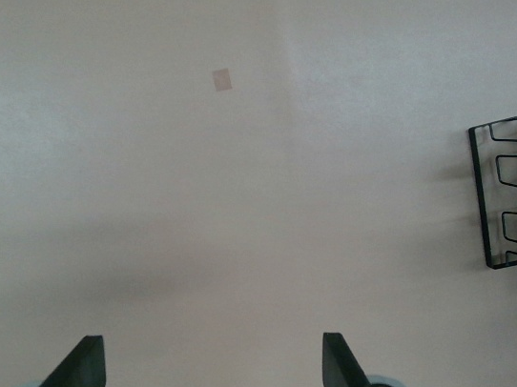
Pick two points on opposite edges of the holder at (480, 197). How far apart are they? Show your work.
Real size: about 23.0 cm
Edges: (503, 120), (516, 265)
Size in the image = sqrt((516 - 503)^2 + (265 - 120)^2) = 146 px
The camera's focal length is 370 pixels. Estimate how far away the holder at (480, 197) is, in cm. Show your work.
Distance from the camera = focal length * real size / size in the image = 370 * 23.0 / 146 = 58.3 cm
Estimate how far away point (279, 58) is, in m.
0.535
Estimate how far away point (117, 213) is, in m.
0.570
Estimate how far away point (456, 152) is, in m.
0.559
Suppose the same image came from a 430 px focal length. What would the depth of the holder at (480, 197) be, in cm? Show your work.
Distance from the camera = focal length * real size / size in the image = 430 * 23.0 / 146 = 67.7 cm
